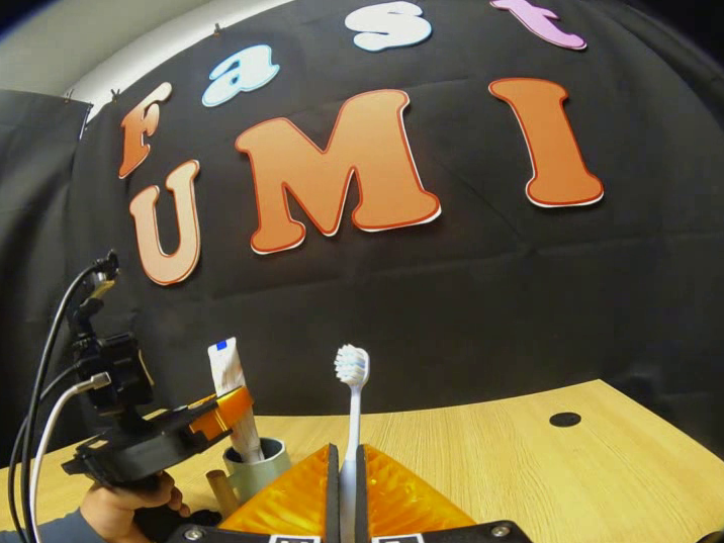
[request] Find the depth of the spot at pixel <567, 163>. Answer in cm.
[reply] around 44.9 centimeters
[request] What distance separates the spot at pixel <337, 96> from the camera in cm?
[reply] around 56.1 centimeters
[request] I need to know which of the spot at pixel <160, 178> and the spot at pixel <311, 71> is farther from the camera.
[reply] the spot at pixel <160, 178>
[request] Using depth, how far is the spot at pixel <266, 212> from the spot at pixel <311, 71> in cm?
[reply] around 38.2 centimeters
